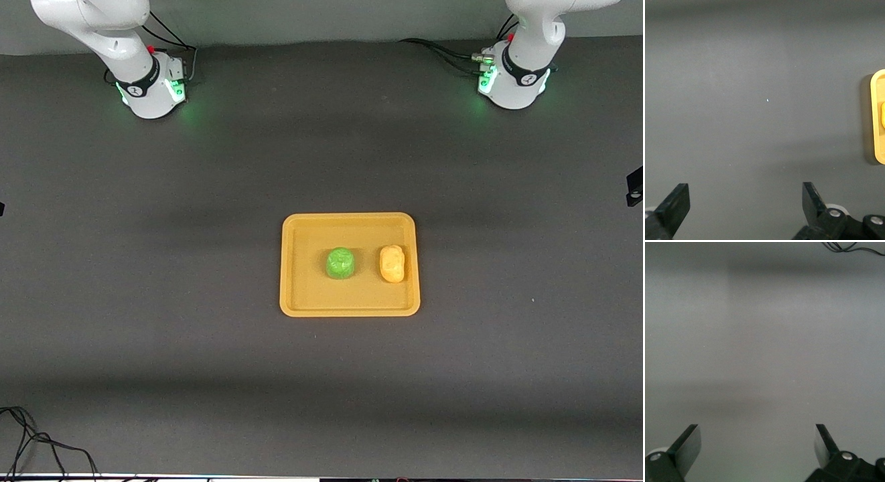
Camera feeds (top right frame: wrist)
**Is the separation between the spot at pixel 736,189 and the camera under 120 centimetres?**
Yes

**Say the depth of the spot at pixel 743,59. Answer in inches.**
21.3 inches

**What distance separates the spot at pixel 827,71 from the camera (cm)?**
54.8 centimetres

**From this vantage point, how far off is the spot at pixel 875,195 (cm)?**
58.9 centimetres

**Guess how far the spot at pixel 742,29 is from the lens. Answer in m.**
0.534 metres

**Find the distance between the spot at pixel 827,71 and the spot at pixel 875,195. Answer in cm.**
39.8 centimetres

